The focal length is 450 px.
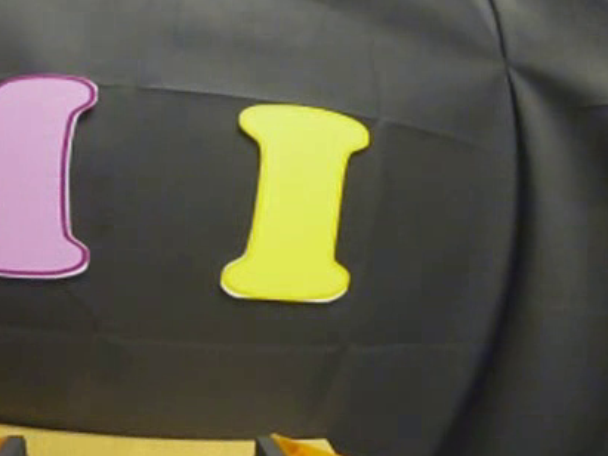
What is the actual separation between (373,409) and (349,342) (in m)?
0.142

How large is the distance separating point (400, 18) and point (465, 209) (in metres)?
0.337

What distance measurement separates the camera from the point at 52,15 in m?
0.437

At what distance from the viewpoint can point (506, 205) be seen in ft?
2.204

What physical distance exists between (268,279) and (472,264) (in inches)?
13.14

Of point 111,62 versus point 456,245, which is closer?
point 111,62

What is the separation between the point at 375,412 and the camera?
24.68 inches

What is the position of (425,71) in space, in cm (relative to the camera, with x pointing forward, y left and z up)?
(61.3, -20.9, 26.8)

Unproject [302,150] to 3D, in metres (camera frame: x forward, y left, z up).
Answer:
(0.543, -0.003, 0.107)

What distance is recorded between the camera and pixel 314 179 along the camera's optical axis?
0.551 meters

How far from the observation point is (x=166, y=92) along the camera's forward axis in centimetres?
48.9

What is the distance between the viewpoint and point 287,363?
568mm

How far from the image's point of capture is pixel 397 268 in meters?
0.603

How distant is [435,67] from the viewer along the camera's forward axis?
0.620 meters

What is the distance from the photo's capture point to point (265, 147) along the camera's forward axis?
0.528 meters

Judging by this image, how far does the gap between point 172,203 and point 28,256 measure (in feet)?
0.603

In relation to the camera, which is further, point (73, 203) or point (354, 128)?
point (354, 128)

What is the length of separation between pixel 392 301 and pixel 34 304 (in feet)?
1.539

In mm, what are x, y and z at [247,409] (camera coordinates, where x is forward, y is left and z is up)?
(561, 65, -276)

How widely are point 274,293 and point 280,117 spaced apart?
24.4 centimetres
